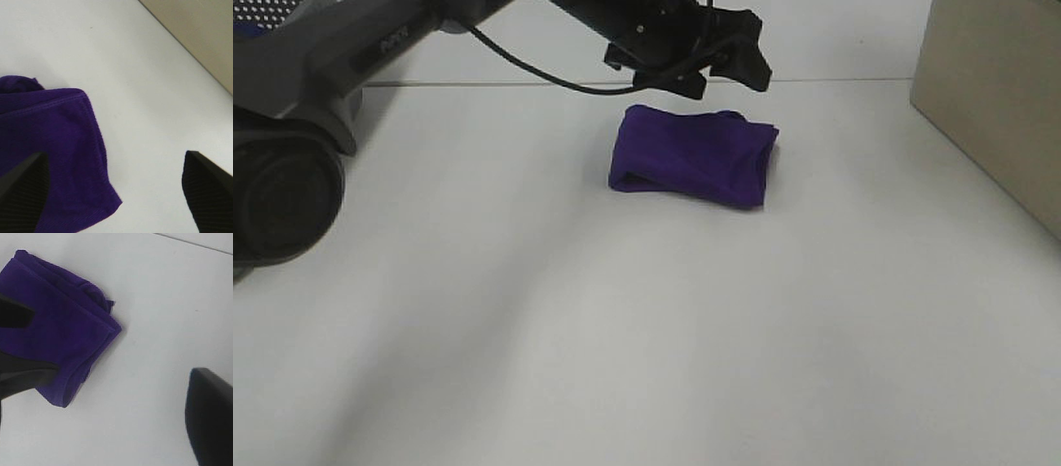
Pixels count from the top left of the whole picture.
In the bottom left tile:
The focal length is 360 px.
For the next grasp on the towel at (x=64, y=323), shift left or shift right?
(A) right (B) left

B

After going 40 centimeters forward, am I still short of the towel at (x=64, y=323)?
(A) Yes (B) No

B

